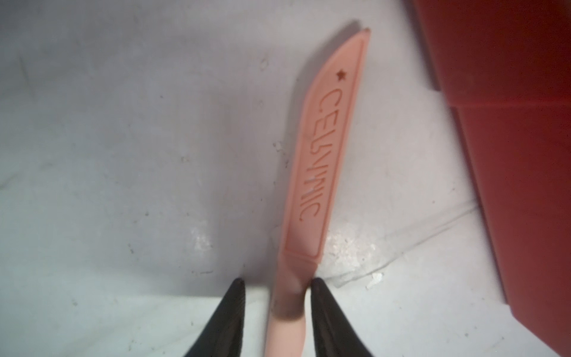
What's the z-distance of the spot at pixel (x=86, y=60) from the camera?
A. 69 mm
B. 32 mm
A

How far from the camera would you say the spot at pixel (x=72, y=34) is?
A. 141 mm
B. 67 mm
B

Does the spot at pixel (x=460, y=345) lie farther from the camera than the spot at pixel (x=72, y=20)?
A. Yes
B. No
A

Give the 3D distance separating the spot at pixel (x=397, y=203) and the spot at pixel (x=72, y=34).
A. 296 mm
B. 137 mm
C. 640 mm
B

